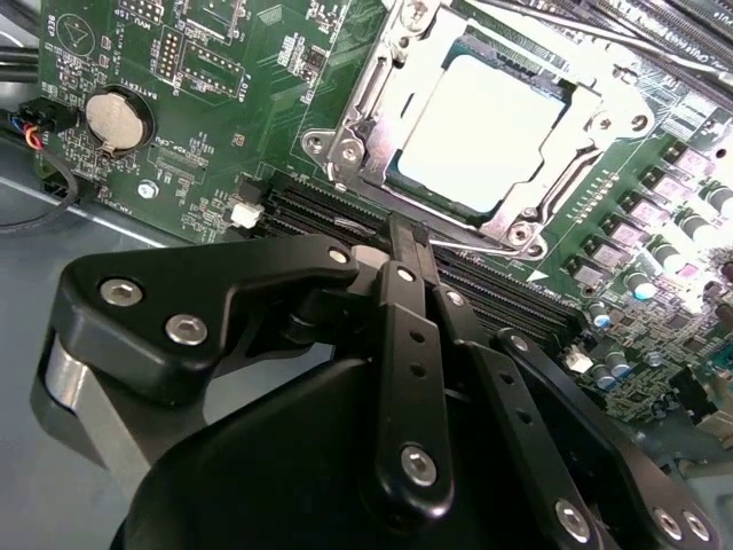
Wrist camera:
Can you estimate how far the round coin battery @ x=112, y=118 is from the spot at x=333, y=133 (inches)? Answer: That's roughly 3.0 in.
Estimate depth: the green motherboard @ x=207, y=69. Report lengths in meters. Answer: Around 0.150 m.
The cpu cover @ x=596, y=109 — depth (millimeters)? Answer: Somewhere near 144 mm.
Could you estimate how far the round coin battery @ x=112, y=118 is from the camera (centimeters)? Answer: 15.6 cm.
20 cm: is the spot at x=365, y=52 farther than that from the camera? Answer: Nope
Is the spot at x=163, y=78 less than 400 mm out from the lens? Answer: Yep
